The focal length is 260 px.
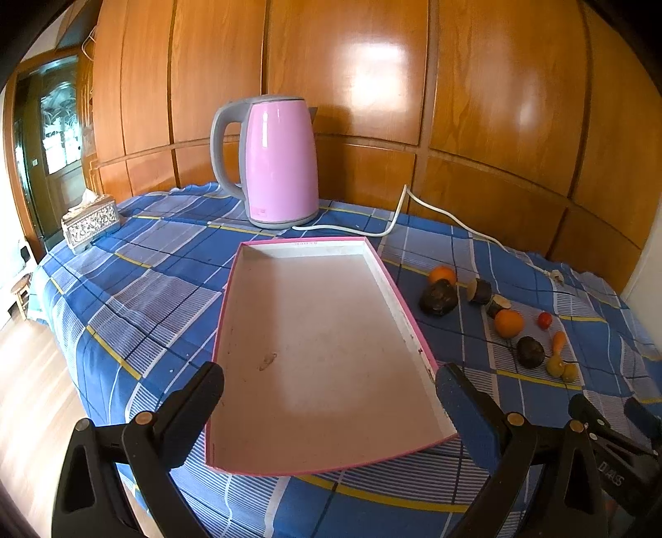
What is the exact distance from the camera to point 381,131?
46.4 centimetres

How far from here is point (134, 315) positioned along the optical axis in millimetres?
265

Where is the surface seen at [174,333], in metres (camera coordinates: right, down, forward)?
(-0.175, 0.052, 0.248)

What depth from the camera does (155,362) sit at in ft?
0.702

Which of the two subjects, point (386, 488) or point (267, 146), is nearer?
point (386, 488)

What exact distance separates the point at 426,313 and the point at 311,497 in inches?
9.57

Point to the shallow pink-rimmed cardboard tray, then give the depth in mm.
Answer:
(408, 319), 249 mm

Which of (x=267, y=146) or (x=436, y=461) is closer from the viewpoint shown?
(x=436, y=461)

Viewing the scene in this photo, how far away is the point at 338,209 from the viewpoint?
527mm

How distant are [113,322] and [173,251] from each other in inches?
7.31

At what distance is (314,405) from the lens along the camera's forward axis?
0.198 m

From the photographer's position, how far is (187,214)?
52.7 centimetres

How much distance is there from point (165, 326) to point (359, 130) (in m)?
0.519

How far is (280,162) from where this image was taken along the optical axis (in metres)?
0.384

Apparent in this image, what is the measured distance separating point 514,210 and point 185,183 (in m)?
0.975

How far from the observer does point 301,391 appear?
0.682 ft

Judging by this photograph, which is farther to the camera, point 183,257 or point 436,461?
point 183,257

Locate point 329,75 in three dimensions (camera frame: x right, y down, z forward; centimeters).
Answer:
(0.2, -46.6, 41.3)
